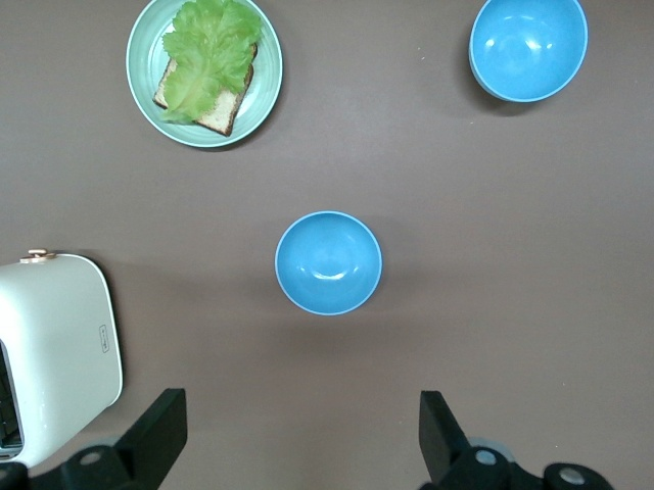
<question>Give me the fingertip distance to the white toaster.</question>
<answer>About 0.426 m</answer>
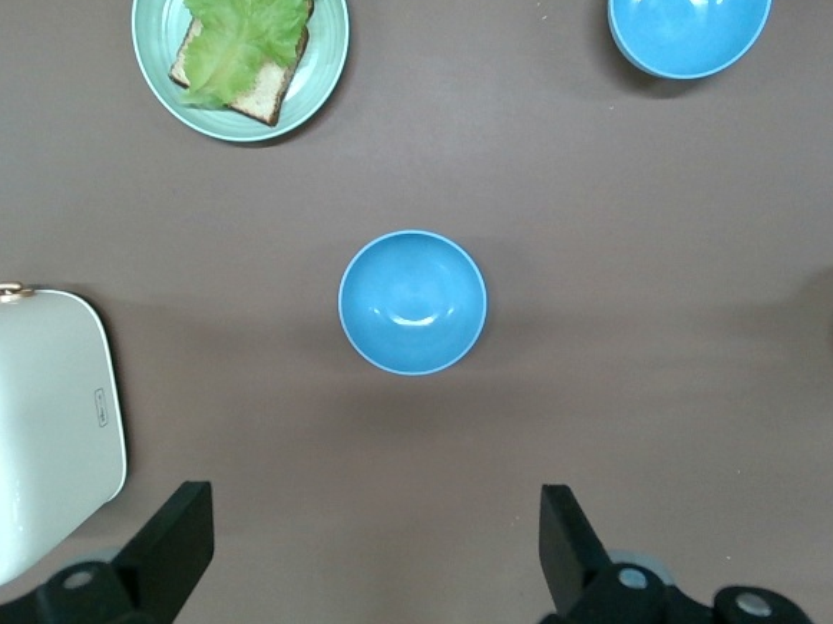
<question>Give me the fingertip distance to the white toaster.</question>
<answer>About 0.428 m</answer>
